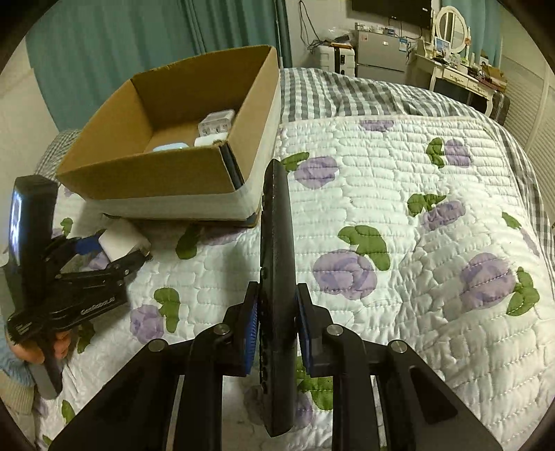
1. Distance of the box at (156, 180) from the lens?
About 13.1 cm.
2. In this image, which is closer: point (191, 116) or the black remote at (278, 278)?
Should be the black remote at (278, 278).
3. how far is the box at (156, 180) from point (321, 367) in real life
That's roughly 14.7 cm.
4. Using depth, how far is point (163, 169) from the black remote at (278, 278)?
Around 9.8 cm.
